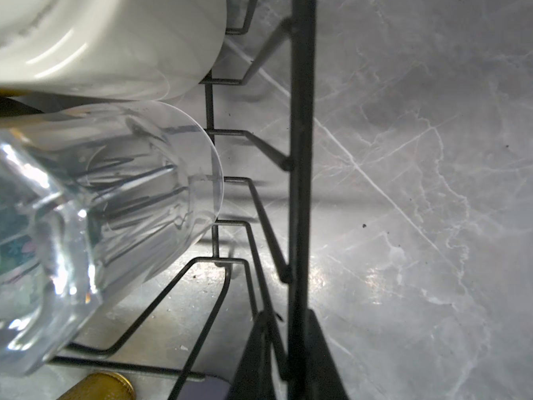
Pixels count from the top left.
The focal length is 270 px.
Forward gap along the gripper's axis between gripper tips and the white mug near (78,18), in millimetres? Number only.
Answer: 12
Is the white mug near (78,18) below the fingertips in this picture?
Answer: no
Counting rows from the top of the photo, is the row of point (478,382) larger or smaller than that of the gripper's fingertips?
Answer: larger
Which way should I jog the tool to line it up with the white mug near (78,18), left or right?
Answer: left
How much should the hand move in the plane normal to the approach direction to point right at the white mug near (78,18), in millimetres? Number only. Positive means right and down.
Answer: (-49, -89)
